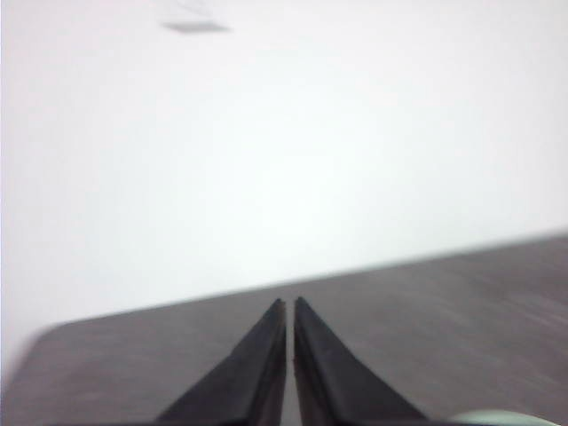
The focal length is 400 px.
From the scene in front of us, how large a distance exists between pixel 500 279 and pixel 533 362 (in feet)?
0.793

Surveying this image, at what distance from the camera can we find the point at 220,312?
711 mm

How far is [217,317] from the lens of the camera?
699 mm

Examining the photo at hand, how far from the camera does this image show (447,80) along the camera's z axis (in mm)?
768

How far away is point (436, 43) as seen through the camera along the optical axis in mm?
740

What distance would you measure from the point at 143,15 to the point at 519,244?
87.5cm

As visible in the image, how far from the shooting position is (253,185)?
28.52 inches

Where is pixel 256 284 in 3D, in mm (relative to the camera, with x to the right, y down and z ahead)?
(-65, 138, 780)

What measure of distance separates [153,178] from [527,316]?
0.647 metres

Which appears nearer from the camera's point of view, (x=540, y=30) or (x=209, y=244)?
(x=209, y=244)

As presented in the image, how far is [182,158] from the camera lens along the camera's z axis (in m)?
0.679

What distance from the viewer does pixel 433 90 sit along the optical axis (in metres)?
0.766

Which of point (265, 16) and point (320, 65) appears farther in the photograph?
point (320, 65)

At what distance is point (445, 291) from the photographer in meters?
0.732

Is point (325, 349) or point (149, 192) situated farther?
point (149, 192)

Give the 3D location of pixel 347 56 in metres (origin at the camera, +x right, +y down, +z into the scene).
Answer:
(0.099, -0.274, 0.703)

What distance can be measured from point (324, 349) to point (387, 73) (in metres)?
0.721

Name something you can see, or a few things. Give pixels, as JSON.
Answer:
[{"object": "plate", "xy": [493, 417]}]
